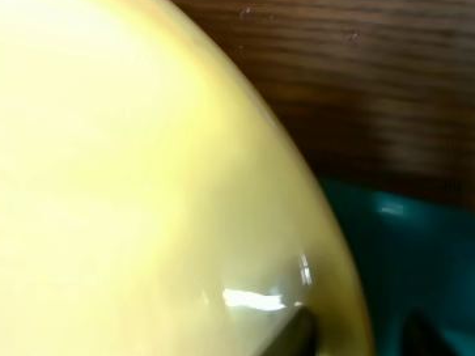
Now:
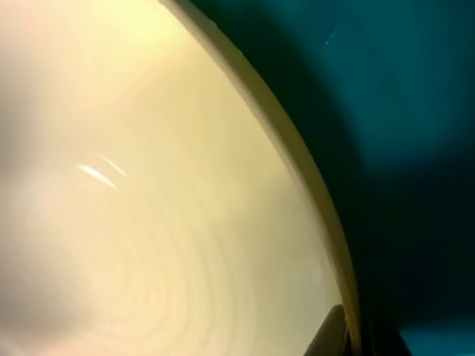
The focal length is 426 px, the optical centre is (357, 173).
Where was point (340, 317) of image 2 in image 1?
on the gripper
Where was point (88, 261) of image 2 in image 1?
out of view
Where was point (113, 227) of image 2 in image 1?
out of view
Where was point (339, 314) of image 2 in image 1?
on the gripper
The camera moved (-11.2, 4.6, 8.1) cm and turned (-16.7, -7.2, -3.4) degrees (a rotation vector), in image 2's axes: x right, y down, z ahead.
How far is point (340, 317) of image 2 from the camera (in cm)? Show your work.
In image 1: it moves with the camera, so can't triangulate
Depth ≈ 8.5 cm
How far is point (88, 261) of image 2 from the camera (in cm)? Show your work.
In image 1: out of view, so can't triangulate
Depth ≈ 12.5 cm
